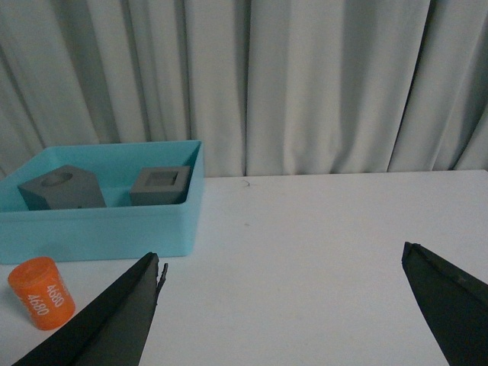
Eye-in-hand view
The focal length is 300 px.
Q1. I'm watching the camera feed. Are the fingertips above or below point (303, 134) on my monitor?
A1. In the picture, the fingertips are below point (303, 134).

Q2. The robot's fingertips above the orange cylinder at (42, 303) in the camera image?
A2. Yes.

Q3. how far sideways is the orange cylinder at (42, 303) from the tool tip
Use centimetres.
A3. To line the gripper up with the orange cylinder at (42, 303), it needs to move 24.5 cm left.

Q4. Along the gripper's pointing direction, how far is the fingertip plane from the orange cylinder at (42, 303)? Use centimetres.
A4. Moving straight along its axis, the tool tip reaches the level of the orange cylinder at (42, 303) after 16.0 cm.

